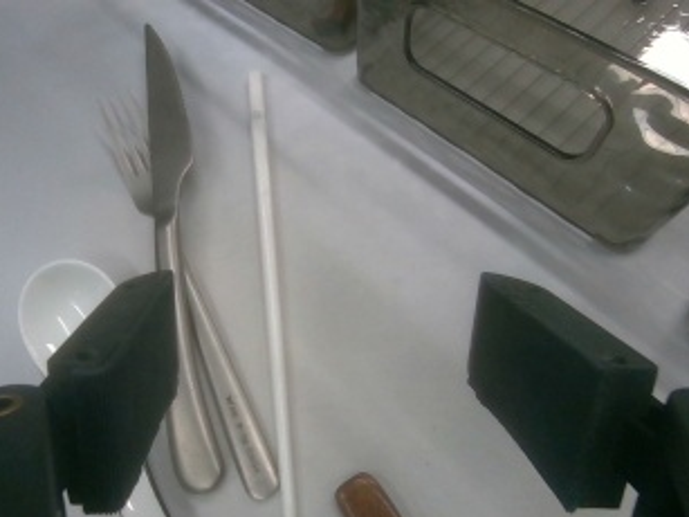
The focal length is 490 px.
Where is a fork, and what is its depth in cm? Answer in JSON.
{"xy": [126, 122], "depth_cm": 26.0}
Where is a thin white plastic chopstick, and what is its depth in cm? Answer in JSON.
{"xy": [254, 79], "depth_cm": 25.9}
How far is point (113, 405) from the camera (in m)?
0.069
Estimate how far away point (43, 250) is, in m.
0.232
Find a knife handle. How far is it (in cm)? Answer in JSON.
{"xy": [245, 437], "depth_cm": 18.1}
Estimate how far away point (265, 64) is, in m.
0.264
